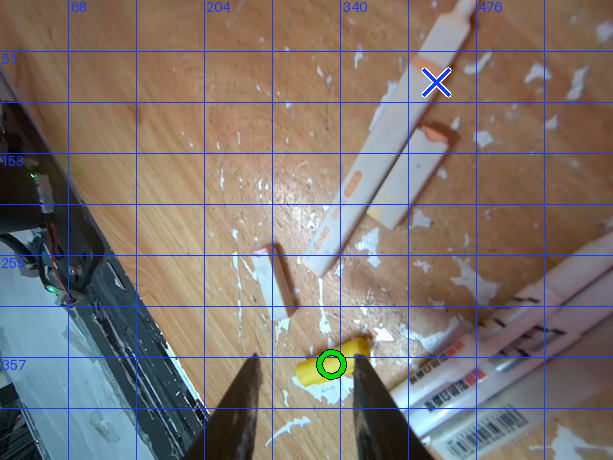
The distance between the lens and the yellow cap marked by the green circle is 135 mm.
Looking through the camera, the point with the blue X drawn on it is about 90 mm away.
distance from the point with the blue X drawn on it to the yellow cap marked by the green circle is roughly 127 mm
